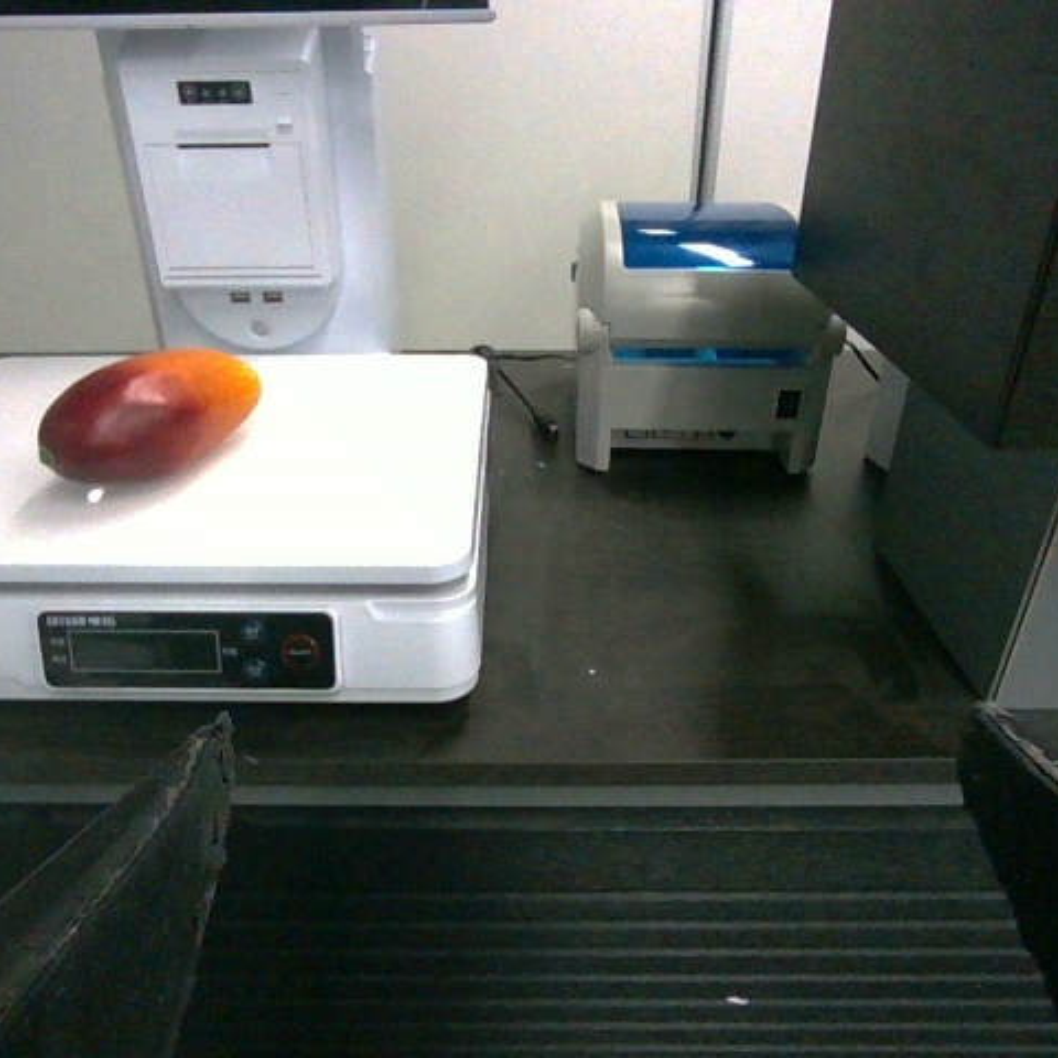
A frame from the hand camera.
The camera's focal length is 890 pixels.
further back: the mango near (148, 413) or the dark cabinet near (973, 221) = the mango
